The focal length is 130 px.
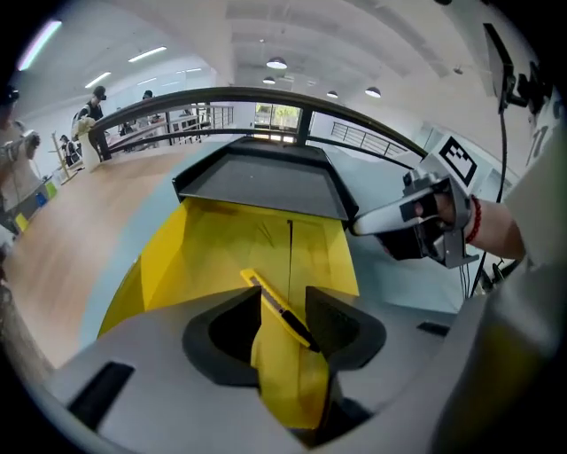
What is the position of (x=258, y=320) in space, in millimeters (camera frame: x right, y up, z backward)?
(-18, -74, -89)

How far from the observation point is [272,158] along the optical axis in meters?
0.23

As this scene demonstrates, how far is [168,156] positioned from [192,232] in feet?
1.45

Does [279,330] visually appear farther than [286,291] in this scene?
No

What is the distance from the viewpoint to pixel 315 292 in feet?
0.29

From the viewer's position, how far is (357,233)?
15.2 cm

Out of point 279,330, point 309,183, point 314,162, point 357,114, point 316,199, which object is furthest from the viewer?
point 357,114

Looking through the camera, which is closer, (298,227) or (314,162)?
(298,227)

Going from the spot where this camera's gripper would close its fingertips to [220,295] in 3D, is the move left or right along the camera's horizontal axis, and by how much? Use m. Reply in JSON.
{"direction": "left", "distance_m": 0.047}

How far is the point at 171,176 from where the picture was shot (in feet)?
0.88

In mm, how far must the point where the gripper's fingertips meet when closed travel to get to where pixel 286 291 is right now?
27

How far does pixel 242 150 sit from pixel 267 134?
23.46 inches

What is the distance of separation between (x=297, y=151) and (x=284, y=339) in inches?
11.46

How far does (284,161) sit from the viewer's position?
0.23 metres

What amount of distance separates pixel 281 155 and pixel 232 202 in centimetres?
14.5

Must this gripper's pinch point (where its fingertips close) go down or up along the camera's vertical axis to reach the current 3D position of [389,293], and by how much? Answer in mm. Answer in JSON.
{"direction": "down", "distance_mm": 44}

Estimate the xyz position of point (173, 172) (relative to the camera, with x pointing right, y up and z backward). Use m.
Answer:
(-0.290, 0.139, -0.285)

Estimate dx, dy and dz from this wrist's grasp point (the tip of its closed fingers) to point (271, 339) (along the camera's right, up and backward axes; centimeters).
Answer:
(-1.7, -5.0, 1.2)

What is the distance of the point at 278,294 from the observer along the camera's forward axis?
126 millimetres

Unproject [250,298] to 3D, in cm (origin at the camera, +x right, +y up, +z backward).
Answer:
(-2.1, -4.8, -7.9)

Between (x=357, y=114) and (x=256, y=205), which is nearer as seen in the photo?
(x=256, y=205)

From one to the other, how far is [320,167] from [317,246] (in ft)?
0.48

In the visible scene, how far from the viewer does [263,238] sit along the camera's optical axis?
0.566 feet

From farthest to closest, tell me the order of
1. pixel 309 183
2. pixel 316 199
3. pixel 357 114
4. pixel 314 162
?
1. pixel 357 114
2. pixel 314 162
3. pixel 309 183
4. pixel 316 199

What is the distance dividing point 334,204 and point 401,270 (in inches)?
7.09

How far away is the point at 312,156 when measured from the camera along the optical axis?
23.5 centimetres

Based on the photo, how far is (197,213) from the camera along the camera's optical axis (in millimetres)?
168
